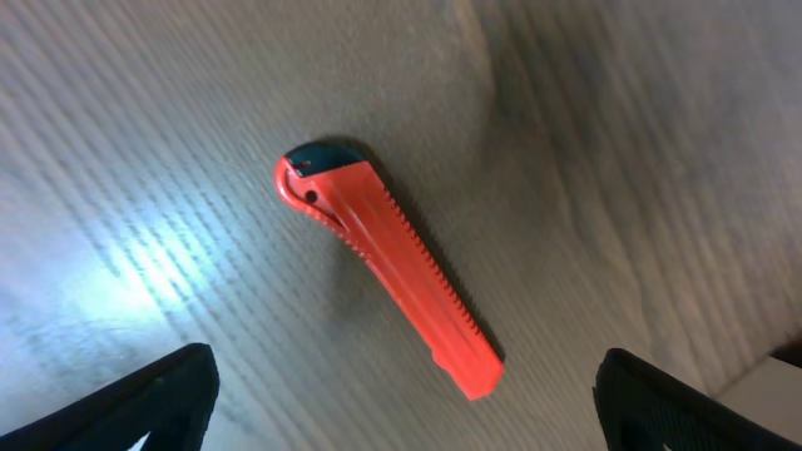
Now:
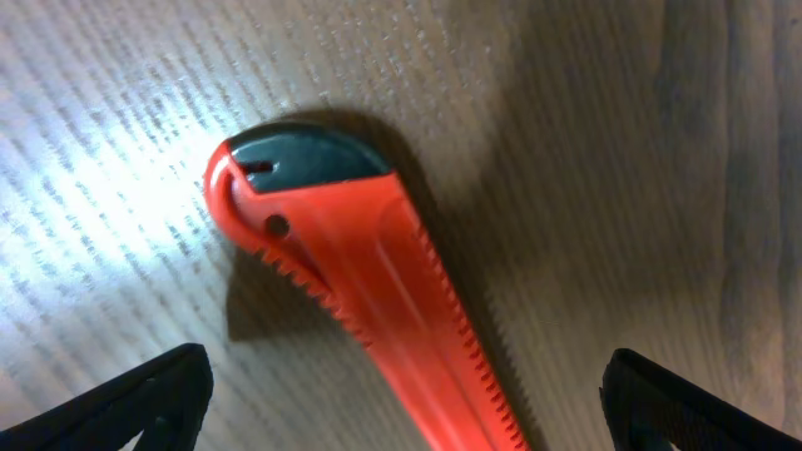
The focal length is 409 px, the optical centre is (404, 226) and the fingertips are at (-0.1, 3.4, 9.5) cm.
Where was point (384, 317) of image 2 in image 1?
[374, 241]
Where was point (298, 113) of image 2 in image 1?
[314, 141]
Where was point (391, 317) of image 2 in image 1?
[377, 241]
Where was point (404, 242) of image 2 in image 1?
[377, 196]
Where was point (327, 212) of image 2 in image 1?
[336, 183]
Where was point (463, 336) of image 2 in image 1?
[423, 254]
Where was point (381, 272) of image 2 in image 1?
[368, 214]
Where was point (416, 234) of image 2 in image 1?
[383, 192]
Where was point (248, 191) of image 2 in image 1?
[297, 177]
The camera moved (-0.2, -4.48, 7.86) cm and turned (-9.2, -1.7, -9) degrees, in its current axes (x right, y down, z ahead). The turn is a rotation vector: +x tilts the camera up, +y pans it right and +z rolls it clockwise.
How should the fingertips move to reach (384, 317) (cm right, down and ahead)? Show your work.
Match in image 1: (374, 241)
Lens distortion: small
Without the rotation = (374, 241) rotated by (9.2, 1.7, 9) degrees = (389, 171)
Disparity in y = 171 − 317 = -146 px
Pixels from centre = 171 − 226 = -55 px
Depth = (focal length × move down − pixels from centre × move ahead) ÷ disparity = (409 × (-4.48) − (-55) × 7.86) ÷ (-146) = (-1832.32 − (-432.3)) ÷ (-146) = -1400.02 ÷ (-146) = 9.6 cm
Right of the camera = (x − centre x) × depth ÷ focal length = (384 − 404) × 9.6 ÷ 409 = -0.5 cm
Down from the camera = (y − centre y) × depth ÷ focal length = (317 − 226) × 9.6 ÷ 409 = 2.1 cm
Offset = (right, down, depth) − fingertips = (-0.5, 2.1, 9.6) − (-0.1, 3.4, 9.5) = (-0.4, -1.3, 0.1) cm
Between the fingers? maybe
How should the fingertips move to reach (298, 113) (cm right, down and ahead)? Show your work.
Match in image 1: (314, 141)
Lens distortion: small
Without the rotation = (314, 141) rotated by (9.2, 1.7, 9) degrees = (343, 57)
Disparity in y = 57 − 113 = -56 px
Pixels from centre = 57 − 226 = -169 px
Depth = (focal length × move down − pixels from centre × move ahead) ÷ disparity = (409 × (-4.48) − (-169) × 7.86) ÷ (-56) = (-1832.32 − (-1328.34)) ÷ (-56) = -503.98 ÷ (-56) = 9.0 cm
Right of the camera = (x − centre x) × depth ÷ focal length = (298 − 404) × 9.0 ÷ 409 = -2.3 cm
Down from the camera = (y − centre y) × depth ÷ focal length = (113 − 226) × 9.0 ÷ 409 = -2.5 cm
Offset = (right, down, depth) − fingertips = (-2.3, -2.5, 9.0) − (-0.1, 3.4, 9.5) = (-2.2, -5.9, -0.5) cm
Between the fingers? no
